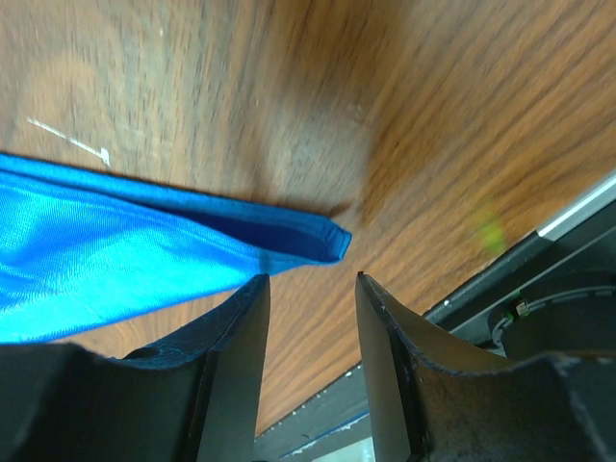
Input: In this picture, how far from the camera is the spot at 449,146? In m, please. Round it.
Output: 0.12 metres
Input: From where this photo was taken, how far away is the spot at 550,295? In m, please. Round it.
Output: 0.17 metres
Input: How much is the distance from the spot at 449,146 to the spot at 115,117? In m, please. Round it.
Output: 0.11 metres
